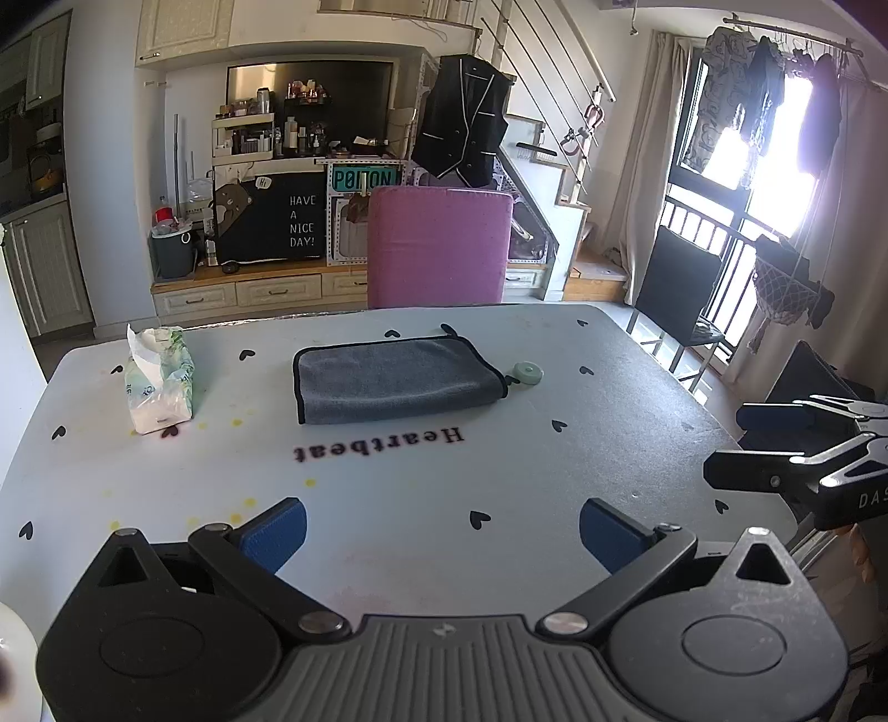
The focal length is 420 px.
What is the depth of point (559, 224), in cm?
241.5
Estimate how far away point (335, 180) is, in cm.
185.2
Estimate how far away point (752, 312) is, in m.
2.091
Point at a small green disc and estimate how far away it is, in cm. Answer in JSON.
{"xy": [528, 374], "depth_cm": 67.4}
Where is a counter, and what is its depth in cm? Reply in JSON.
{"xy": [639, 356], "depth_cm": 80.6}
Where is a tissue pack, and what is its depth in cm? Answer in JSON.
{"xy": [160, 384], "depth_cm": 46.4}
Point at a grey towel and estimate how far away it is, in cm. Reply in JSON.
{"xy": [397, 381], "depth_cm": 62.0}
